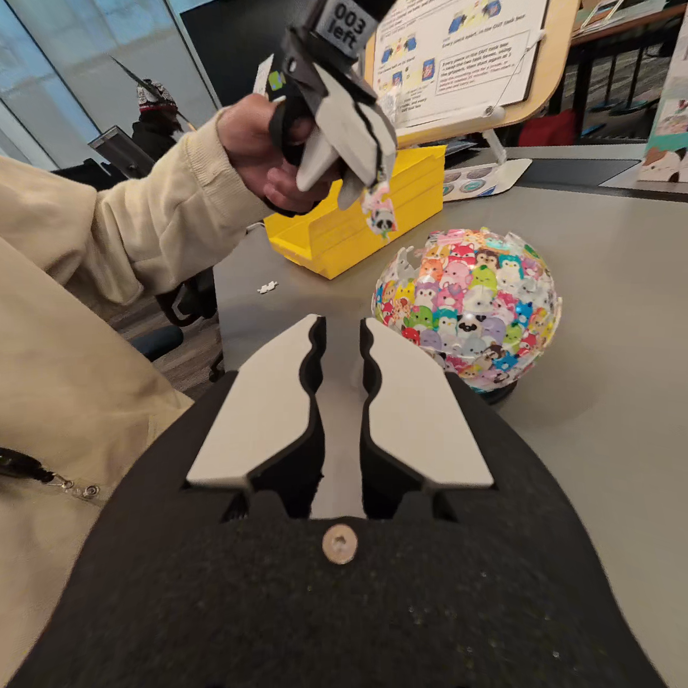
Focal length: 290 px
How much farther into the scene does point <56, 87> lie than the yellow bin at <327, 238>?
Point <56, 87> is more remote from the camera than the yellow bin at <327, 238> by 309.1 centimeters.
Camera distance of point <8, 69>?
In camera coordinates, point <8, 69> has a depth of 332.3 centimeters.
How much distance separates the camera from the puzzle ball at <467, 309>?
The z-distance from the camera to the puzzle ball at <467, 309> is 16.4 centimeters.
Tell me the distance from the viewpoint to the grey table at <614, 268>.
Looking through the camera, the grey table at <614, 268> is about 29.9 centimeters away.
